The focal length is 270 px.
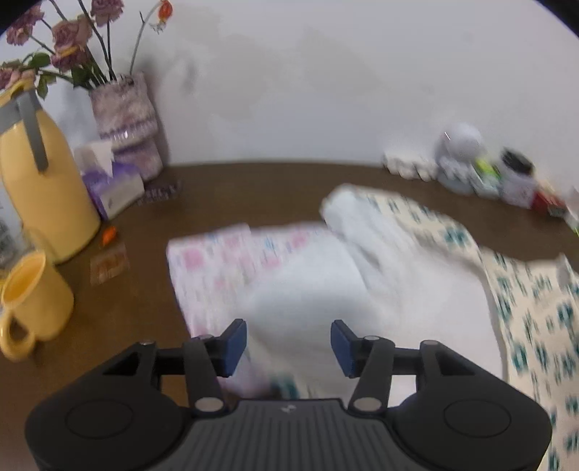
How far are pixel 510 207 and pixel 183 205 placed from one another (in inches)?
25.01

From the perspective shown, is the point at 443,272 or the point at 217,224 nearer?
the point at 443,272

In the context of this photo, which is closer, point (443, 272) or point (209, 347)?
point (209, 347)

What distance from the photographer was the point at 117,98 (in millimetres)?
362

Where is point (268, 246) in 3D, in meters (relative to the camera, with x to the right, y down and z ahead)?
(-0.017, -0.010, 0.287)

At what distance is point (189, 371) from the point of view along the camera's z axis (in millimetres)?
73

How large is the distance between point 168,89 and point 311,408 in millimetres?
609

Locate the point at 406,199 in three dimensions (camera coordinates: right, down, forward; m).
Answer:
(0.204, -0.095, 0.415)

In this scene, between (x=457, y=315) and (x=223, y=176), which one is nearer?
(x=457, y=315)

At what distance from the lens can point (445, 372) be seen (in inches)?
2.93

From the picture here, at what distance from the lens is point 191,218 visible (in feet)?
1.305

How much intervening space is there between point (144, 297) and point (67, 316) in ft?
0.405

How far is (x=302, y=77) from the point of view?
1.448 ft

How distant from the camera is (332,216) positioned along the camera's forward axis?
1.008 ft

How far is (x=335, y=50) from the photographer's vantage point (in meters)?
0.394

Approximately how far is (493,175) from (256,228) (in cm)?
49.9

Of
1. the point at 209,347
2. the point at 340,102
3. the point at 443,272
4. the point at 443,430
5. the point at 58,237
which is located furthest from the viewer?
the point at 340,102

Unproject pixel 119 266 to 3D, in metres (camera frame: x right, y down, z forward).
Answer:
(-0.232, 0.014, 0.333)

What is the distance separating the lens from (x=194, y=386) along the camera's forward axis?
6.5 centimetres

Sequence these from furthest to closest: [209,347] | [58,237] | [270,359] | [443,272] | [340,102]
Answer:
[340,102], [58,237], [443,272], [270,359], [209,347]

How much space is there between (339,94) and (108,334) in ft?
1.798

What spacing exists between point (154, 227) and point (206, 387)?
0.379m

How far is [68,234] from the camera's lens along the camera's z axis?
0.332m
